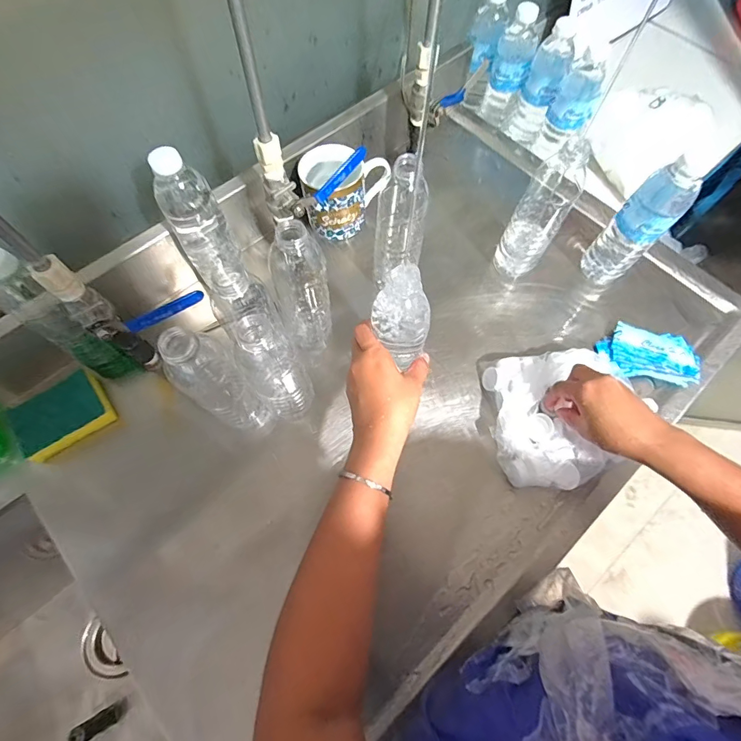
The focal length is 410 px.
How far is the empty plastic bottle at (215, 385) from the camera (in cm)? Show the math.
Endpoints: (159, 335), (272, 421)
Physical size ≈ 15.2 cm
Size in the image = sqrt((272 - 159)^2 + (421 - 335)^2) = 142 px
Depth = focal length * physical size / size in the image = 410 * 15.2 / 142 = 43.9 cm
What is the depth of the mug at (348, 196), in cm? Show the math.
Endpoints: (339, 143), (339, 241)
Physical size ≈ 14.4 cm
Size in the image = 241 - 143 = 98 px
Depth = focal length * physical size / size in the image = 410 * 14.4 / 98 = 60.2 cm
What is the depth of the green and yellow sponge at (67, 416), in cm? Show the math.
Endpoints: (16, 443), (106, 392)
Physical size ≈ 12.7 cm
Size in the image = sqrt((106 - 16)^2 + (443 - 392)^2) = 103 px
Depth = focal length * physical size / size in the image = 410 * 12.7 / 103 = 50.6 cm
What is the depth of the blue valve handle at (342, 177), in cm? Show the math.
Endpoints: (366, 148), (315, 203)
Physical size ≈ 8.8 cm
Size in the image = sqrt((366 - 315)^2 + (203 - 148)^2) = 75 px
Depth = focal length * physical size / size in the image = 410 * 8.8 / 75 = 48.1 cm
